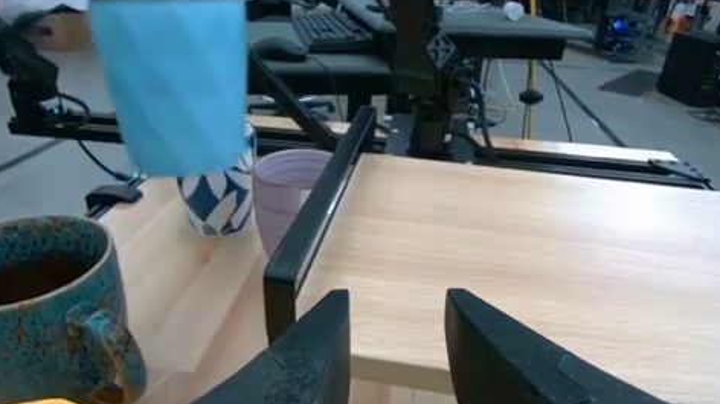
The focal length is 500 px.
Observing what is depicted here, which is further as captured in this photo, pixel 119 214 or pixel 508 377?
pixel 119 214

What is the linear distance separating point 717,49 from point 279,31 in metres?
3.548

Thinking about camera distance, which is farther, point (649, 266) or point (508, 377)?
point (649, 266)

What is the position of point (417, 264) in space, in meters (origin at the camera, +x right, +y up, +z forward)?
(0.027, -0.030, 0.234)

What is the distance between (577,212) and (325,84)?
0.763 m

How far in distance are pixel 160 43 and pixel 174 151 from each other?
61 millimetres

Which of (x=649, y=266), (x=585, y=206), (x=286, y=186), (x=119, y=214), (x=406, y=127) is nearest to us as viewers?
(x=649, y=266)

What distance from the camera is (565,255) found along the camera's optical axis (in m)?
0.248

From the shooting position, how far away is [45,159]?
8.831 feet

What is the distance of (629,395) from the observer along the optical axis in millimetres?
60

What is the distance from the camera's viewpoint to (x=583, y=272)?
235mm

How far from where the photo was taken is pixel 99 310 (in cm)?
25.6

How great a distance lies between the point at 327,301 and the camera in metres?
0.098

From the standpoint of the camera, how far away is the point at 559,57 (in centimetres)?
105.5

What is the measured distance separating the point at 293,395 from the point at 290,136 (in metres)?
0.694

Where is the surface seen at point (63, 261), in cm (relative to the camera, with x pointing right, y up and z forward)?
(-19.8, -4.0, 32.3)

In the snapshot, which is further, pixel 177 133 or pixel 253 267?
pixel 253 267

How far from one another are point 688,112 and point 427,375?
4.176m

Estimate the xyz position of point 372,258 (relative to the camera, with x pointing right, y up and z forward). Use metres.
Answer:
(0.006, -0.027, 0.235)

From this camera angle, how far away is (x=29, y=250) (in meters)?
0.318

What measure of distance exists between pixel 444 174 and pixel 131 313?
11.15 inches

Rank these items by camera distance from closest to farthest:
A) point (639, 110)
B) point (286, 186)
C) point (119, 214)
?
1. point (286, 186)
2. point (119, 214)
3. point (639, 110)

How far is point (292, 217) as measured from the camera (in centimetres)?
42.1
